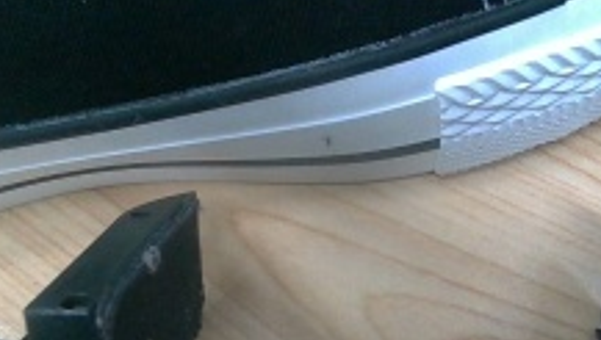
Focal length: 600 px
Could you check if the sneaker at (175,56) is closer to the camera than 20 centimetres? (yes/no)
yes
depth from camera for the spot at (353,42)
Measure in centimeters.
8.9 centimetres
Camera-to-spot at (571,42) range (centimeters)?
8.9 centimetres
Depth reading at the spot at (400,114) (centimeters)?
9.5 centimetres
How far does the spot at (533,42) lie from the point of view of this shot (centimeters)?
8.9 centimetres
